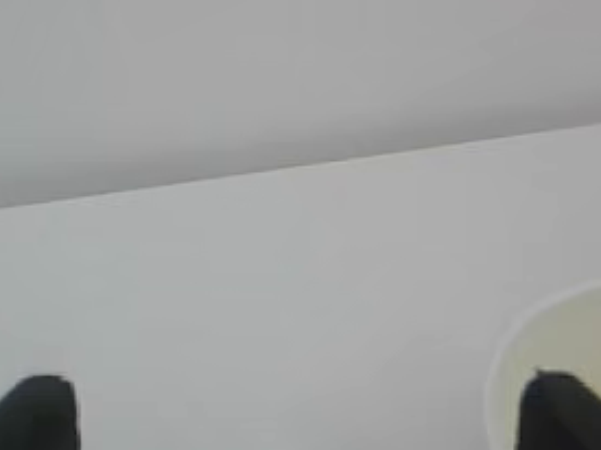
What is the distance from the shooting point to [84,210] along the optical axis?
48.0 centimetres

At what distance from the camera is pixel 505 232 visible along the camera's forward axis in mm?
464

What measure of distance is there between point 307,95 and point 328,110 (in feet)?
0.048

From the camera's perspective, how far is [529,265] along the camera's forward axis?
447mm

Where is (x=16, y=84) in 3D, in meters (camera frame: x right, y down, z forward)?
(-0.122, -0.061, 0.459)

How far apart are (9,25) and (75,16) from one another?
2.7 cm

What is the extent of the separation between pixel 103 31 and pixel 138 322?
125mm

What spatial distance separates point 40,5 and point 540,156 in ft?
0.781

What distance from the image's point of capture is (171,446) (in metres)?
0.374

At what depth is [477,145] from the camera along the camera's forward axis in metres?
0.514

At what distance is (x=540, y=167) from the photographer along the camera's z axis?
501 millimetres

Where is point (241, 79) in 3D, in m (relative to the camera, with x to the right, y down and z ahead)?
(-0.027, -0.066, 0.481)

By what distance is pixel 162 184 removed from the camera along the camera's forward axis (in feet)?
1.673

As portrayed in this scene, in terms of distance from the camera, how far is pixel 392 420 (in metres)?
0.383

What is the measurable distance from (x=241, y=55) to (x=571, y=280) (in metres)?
0.170

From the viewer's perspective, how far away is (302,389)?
0.395 m

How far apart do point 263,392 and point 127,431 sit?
5.0 cm

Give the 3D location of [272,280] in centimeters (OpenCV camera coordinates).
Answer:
(-1.2, 2.3, 44.1)
